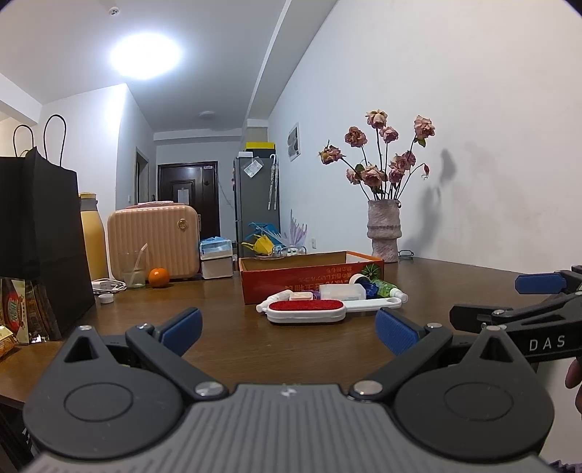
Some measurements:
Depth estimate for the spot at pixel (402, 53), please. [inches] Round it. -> 38in.
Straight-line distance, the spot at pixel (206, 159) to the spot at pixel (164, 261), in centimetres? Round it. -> 462cm.
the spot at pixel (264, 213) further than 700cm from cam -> No.
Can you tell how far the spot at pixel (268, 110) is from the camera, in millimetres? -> 3662mm.
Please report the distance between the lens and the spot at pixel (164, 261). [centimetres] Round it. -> 78cm.
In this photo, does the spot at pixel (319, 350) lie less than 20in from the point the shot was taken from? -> Yes.
